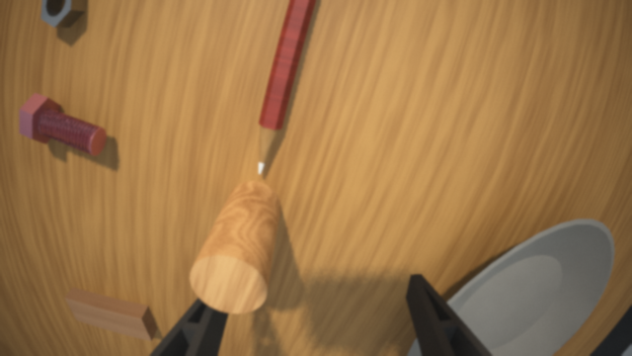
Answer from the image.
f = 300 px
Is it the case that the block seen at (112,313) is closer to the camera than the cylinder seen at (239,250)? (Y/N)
N
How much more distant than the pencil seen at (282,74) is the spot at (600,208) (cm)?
It's 3.4 cm farther away.
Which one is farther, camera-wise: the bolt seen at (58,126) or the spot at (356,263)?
Probably the spot at (356,263).
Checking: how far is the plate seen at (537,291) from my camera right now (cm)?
14.2 cm.
